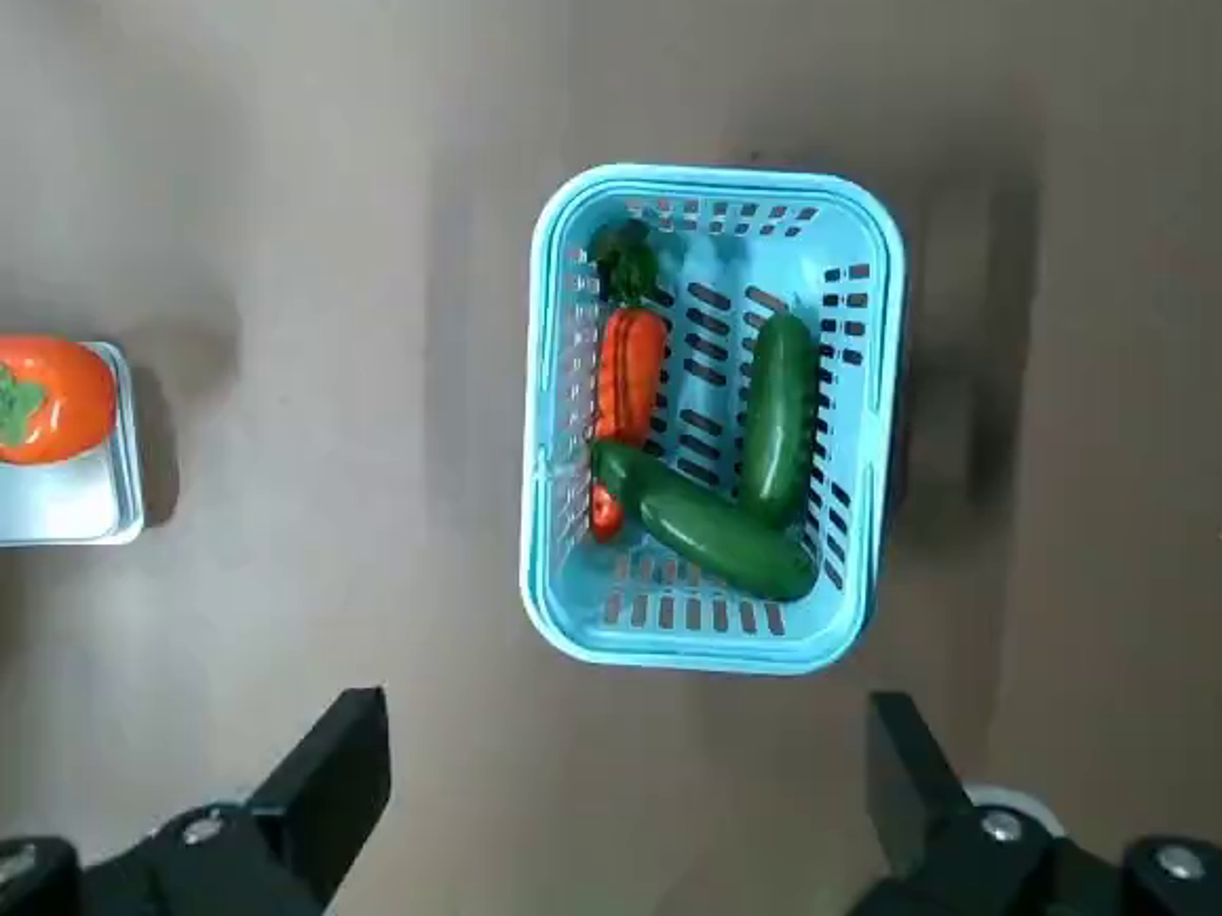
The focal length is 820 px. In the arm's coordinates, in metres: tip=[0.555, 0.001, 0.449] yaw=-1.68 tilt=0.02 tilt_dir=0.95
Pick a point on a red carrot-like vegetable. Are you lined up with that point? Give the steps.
Red carrot-like vegetable: pixel (625, 262)
Going straight down, the gripper lands at: (679, 423)
Offset right in the picture ≈ -0.035 m
Offset up in the picture ≈ 0.114 m
Picture right, in the arm's axes = (cos(yaw), sin(yaw)) = (cos(-1.68), sin(-1.68)) = (-0.109, -0.994)
Picture up, in the arm's axes = (-sin(yaw), cos(yaw)) = (0.994, -0.109)
Move = offset right × picture right + offset up × picture up = -0.035 × (-0.109, -0.994) + 0.114 × (0.994, -0.109) = (0.117, 0.022) m
Goal = tip + move = (0.555, 0.001) + (0.117, 0.022) = (0.672, 0.023) m
Length of the move = √(0.117² + 0.022²) = 0.119 m
Lined up (within 0.02 m)? 0.119 ≥ 0.02, so no
